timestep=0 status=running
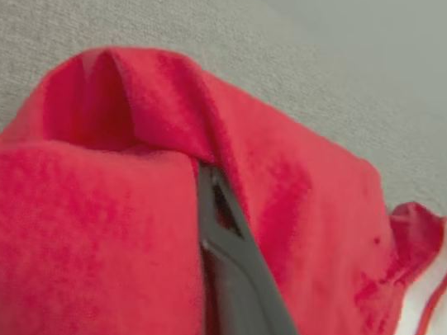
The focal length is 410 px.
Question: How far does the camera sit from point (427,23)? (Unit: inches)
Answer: 24.9 inches

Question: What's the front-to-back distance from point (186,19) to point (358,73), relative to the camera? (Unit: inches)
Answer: 4.9 inches

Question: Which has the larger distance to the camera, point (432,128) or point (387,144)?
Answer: point (432,128)

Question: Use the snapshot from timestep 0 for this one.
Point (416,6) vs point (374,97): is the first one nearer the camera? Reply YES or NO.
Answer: NO

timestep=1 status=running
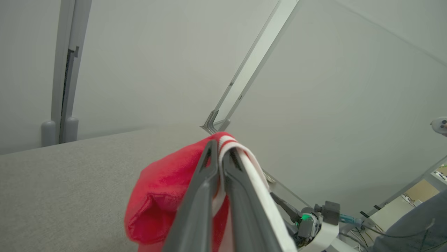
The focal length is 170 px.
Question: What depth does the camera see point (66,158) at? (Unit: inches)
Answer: 11.7 inches

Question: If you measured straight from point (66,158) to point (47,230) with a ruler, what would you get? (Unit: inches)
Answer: 4.8 inches

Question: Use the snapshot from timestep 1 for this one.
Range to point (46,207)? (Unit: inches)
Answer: 9.1 inches

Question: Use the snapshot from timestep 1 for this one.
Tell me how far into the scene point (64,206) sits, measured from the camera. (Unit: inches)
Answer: 9.6 inches

